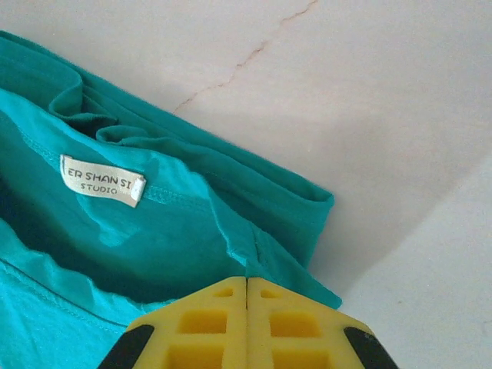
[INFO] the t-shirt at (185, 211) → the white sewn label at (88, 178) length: 5 centimetres
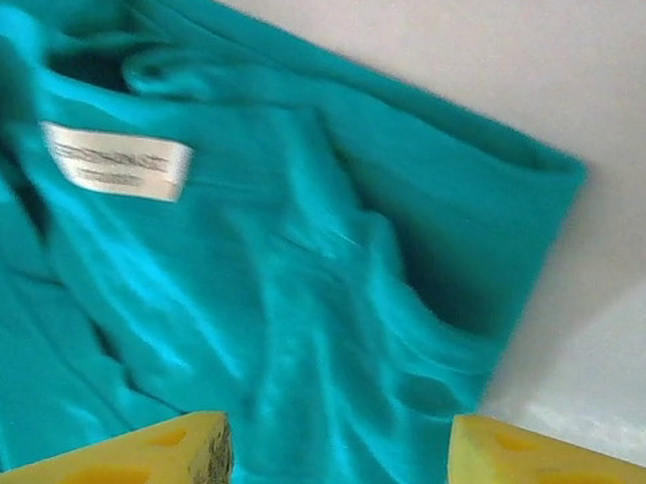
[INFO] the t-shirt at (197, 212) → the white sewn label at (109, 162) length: 3 centimetres
